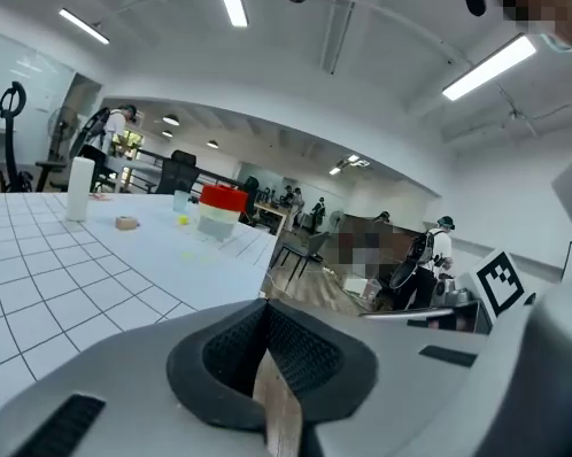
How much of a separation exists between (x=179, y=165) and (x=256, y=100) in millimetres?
1704

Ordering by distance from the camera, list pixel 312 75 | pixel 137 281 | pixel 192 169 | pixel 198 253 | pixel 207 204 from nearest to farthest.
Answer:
pixel 137 281 < pixel 198 253 < pixel 207 204 < pixel 192 169 < pixel 312 75

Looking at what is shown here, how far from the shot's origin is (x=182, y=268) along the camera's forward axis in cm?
38.3

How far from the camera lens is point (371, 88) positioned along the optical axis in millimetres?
2300

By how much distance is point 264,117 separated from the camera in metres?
2.496

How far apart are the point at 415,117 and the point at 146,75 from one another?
5572mm

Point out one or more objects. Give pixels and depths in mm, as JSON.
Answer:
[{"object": "tan block", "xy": [129, 223], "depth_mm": 409}, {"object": "container", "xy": [221, 208], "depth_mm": 610}]

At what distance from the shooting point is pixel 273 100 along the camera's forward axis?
2.423m

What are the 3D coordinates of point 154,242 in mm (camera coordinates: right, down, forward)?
(-382, 49, 424)

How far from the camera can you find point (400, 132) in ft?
8.038

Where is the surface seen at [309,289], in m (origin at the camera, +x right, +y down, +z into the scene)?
(0.337, 0.864, 2.396)

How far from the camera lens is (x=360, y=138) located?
98.85 inches

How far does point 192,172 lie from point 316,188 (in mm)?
3573

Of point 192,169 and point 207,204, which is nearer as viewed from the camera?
point 207,204

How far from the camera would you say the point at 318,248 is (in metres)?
2.476

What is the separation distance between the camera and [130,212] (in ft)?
1.671

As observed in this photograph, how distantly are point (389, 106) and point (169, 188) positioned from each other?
3.720 meters

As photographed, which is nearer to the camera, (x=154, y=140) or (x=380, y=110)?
(x=380, y=110)
